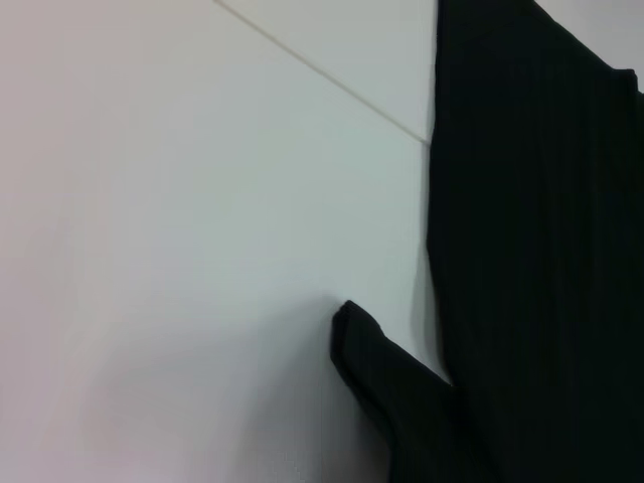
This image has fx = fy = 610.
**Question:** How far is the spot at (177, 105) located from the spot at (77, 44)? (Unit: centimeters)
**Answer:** 4.7cm or so.

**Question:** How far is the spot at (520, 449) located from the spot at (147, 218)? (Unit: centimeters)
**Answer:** 20.9cm or so.

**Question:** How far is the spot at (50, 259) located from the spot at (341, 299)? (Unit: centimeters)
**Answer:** 12.6cm or so.

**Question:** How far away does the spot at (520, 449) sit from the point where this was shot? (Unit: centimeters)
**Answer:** I'd say 30.3cm.

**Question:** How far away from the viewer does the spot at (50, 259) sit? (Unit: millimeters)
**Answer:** That's 216mm.

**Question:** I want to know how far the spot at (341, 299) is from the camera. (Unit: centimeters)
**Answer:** Depth: 28.3cm.

